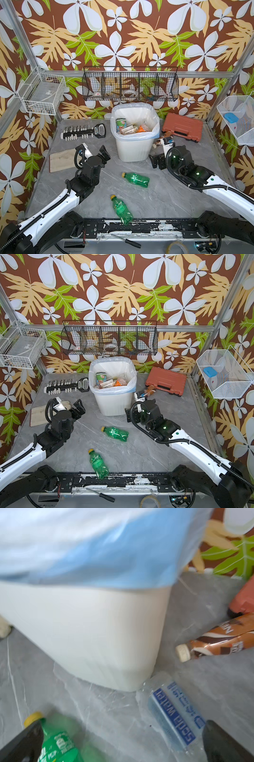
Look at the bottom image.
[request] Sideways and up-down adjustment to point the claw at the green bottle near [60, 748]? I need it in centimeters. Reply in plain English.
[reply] It needs 8.4cm left and 14.7cm down.
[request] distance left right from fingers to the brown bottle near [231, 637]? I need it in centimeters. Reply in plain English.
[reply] Something like 19.9cm right.
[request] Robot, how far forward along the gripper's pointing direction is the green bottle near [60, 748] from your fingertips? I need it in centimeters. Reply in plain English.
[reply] That'd be 7.7cm.
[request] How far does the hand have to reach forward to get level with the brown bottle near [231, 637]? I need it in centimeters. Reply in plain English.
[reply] The brown bottle near [231, 637] is 19.1cm ahead.
